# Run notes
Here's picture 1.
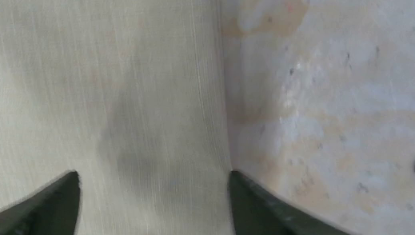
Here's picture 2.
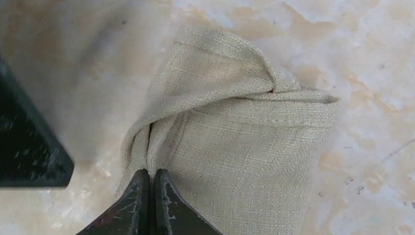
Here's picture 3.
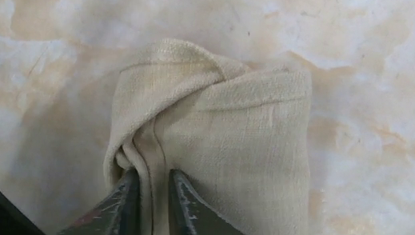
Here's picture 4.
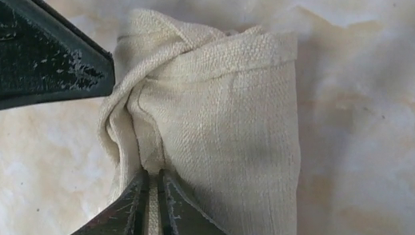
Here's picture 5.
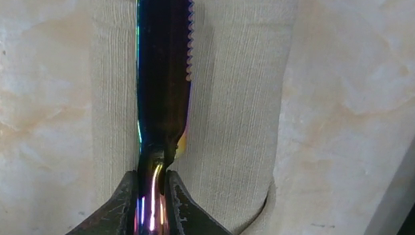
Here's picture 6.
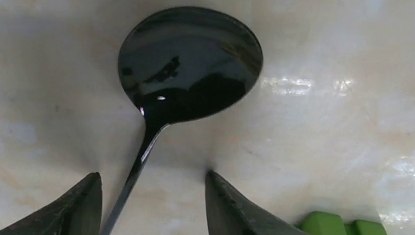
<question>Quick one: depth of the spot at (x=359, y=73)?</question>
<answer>approximately 11.5 cm</answer>
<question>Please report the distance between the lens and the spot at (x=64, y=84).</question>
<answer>approximately 11.6 cm</answer>
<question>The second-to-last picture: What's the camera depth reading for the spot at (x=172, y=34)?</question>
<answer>approximately 12.8 cm</answer>
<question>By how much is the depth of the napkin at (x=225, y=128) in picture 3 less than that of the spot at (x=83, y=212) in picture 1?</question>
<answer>3.4 cm</answer>
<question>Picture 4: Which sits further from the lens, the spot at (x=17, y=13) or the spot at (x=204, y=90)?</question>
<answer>the spot at (x=204, y=90)</answer>
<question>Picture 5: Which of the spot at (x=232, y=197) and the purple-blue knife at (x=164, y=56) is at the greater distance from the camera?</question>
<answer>the spot at (x=232, y=197)</answer>
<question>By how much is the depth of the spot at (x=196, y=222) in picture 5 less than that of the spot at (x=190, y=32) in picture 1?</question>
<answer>6.7 cm</answer>
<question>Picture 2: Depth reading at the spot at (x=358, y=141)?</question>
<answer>approximately 18.0 cm</answer>
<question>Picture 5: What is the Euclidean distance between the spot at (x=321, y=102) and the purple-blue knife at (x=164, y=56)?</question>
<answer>approximately 8.3 cm</answer>
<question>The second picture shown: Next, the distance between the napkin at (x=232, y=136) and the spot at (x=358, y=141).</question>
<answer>approximately 6.3 cm</answer>
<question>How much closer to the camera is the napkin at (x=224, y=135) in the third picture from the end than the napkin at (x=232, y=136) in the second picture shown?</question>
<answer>5.0 cm</answer>
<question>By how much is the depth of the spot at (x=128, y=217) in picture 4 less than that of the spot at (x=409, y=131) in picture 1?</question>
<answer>7.7 cm</answer>
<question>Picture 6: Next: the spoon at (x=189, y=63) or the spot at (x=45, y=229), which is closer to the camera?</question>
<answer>the spot at (x=45, y=229)</answer>
